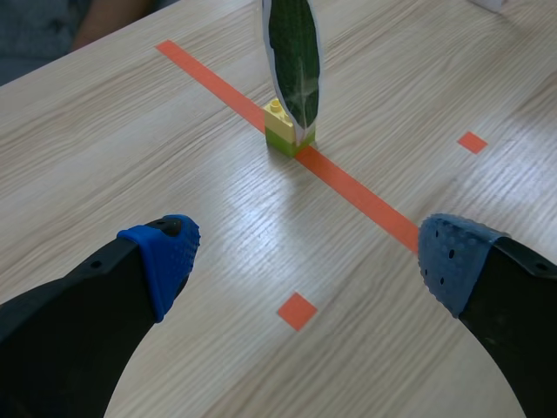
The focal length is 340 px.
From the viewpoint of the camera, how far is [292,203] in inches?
10.88

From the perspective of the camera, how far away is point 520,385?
8.3cm

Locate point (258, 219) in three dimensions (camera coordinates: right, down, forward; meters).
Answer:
(-0.018, 0.002, 0.270)

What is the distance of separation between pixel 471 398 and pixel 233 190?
0.217 meters

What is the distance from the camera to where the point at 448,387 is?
8.05 inches

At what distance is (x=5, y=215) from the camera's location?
11.08 inches

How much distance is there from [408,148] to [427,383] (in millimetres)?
189

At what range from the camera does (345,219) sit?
0.873ft

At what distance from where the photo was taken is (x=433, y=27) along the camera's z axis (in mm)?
392

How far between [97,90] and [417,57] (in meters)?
0.344

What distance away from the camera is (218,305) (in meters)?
0.236

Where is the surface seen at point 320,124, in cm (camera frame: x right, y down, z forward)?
(3.7, -8.6, 32.0)

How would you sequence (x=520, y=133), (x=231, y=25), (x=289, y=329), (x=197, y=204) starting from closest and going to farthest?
(x=289, y=329) < (x=197, y=204) < (x=520, y=133) < (x=231, y=25)

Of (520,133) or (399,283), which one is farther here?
(520,133)

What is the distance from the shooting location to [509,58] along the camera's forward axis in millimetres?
358

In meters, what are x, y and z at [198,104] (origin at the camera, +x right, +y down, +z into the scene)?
(-0.083, -0.112, 0.340)

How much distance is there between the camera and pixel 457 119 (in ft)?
1.038

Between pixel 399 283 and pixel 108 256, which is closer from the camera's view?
pixel 108 256

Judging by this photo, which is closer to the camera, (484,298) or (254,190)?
(484,298)

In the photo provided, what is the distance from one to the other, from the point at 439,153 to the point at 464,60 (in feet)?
0.459

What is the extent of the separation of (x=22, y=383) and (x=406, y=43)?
1.415ft

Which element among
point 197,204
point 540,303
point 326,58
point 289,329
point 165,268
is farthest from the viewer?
point 326,58

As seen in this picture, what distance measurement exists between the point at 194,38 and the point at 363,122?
230mm
